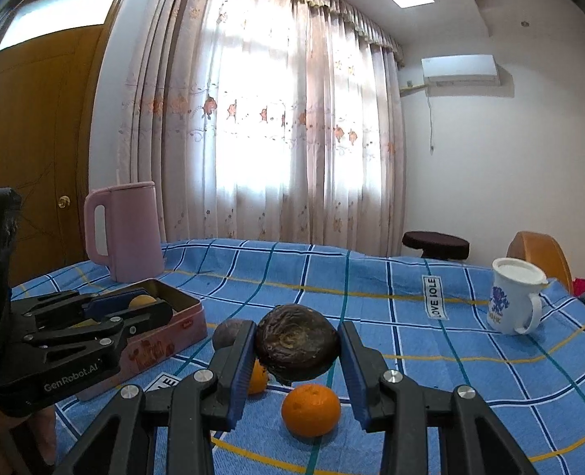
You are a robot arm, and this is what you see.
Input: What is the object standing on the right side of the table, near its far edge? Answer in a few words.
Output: A white and blue mug
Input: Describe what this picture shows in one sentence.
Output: A black gripper reaches over a table with a blue checked covering that holds fruit, a box and mugs, in a room with a curtained window.
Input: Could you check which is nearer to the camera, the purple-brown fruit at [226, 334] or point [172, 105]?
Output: The purple-brown fruit at [226, 334] sits closer.
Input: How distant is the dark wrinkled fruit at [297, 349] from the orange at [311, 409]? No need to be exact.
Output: Around 10cm.
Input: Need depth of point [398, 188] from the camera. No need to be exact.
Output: It's roughly 230cm from the lens.
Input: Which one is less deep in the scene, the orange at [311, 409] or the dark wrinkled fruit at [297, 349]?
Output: It looks like the dark wrinkled fruit is nearer.
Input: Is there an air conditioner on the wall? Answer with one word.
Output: Yes
